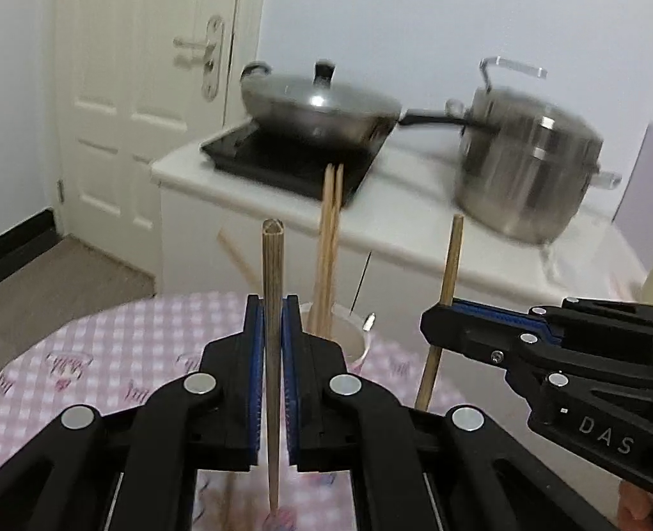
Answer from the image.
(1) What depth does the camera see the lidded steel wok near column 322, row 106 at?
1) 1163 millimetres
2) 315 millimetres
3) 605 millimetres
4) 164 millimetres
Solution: 3
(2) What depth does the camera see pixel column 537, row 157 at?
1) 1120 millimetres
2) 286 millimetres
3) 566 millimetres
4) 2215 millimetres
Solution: 3
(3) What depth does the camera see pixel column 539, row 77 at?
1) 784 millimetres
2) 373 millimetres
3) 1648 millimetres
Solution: 1
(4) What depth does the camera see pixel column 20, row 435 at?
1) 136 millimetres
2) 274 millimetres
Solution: 2
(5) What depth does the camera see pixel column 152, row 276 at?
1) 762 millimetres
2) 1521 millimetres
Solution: 2
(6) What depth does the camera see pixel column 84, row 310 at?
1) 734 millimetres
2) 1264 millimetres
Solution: 2
